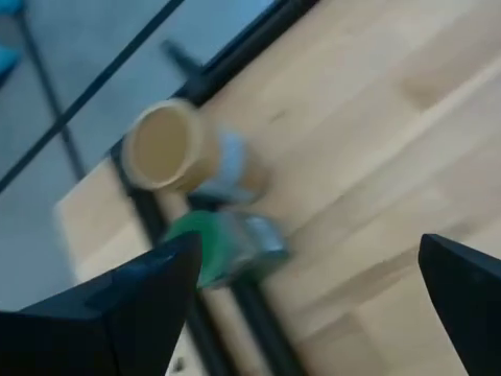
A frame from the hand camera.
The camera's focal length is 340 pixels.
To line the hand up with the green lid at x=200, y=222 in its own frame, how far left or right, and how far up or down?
54 millimeters left and 33 millimeters down
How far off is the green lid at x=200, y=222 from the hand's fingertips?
112 millimeters
